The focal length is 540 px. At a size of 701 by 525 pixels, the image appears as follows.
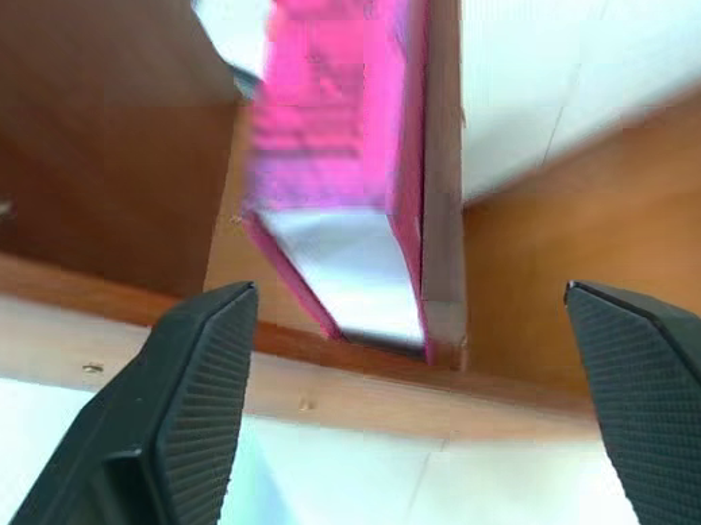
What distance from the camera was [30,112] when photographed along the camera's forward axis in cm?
19.8

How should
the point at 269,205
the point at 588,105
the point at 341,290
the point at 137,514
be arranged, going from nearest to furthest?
the point at 137,514 < the point at 269,205 < the point at 341,290 < the point at 588,105

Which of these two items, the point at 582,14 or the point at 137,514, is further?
the point at 582,14

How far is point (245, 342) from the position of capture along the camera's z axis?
0.099 metres

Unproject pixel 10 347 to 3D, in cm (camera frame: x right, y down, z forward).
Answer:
(-8.7, 2.2, 13.7)

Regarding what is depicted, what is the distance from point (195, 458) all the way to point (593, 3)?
1.360 ft

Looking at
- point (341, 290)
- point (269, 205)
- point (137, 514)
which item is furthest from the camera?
point (341, 290)

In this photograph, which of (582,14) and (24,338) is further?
(582,14)

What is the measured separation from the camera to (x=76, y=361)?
0.149 m

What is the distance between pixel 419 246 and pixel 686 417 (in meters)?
0.052

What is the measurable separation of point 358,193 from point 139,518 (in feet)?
0.178

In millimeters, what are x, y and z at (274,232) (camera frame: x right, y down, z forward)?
(-13, -5, 93)

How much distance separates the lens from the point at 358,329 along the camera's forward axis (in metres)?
0.133

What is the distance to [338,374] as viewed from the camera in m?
0.128

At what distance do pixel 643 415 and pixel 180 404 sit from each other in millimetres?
66

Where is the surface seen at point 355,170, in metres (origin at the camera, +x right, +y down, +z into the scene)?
(0.001, -0.015, 0.088)

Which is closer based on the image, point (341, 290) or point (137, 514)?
point (137, 514)

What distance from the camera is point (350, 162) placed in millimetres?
88

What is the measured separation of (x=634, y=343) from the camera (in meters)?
0.082

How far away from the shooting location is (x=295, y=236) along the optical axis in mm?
95

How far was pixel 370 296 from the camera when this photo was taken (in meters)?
0.115
